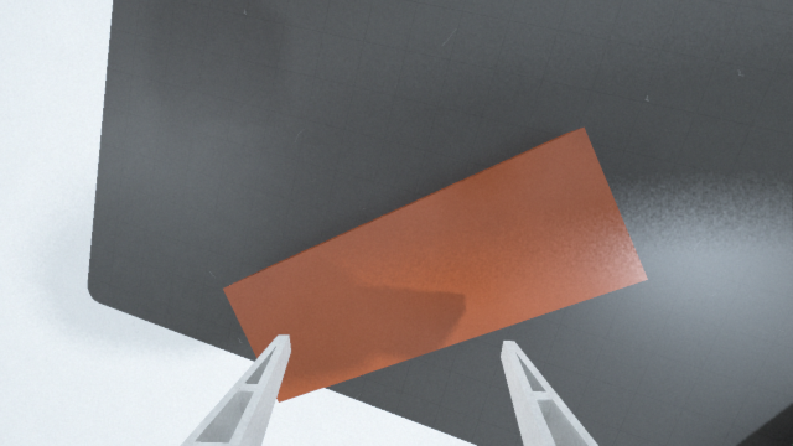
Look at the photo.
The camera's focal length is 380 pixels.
Operator: In the direction the fingers point, how far is the block ahead of the jaws? Give it in meters. A rough figure will do.
Robot: 0.03m.
Operator: In the direction the fingers point, how far is the surface at 646,109 ahead of the jaws? Give it in meters. A rough figure will do.
Robot: 0.06m.
Operator: In the direction the fingers point, how far is the surface at 327,166 ahead of the jaws? Give it in meters. A rough figure will do.
Robot: 0.08m.
Operator: In the direction the fingers point, how far is the surface at 497,380 ahead of the jaws? Give it in meters. A rough figure will do.
Robot: 0.04m.
Operator: What would it take, sideways and vertically, for the arm to point at the surface at 646,109? Give it in meters. A rough figure will do.
Robot: Go 0.09m right and 0.06m up.
Operator: Gripper pointing at the surface at 497,380 with under 0.04m of offset from its axis? Return a boolean.
Robot: false
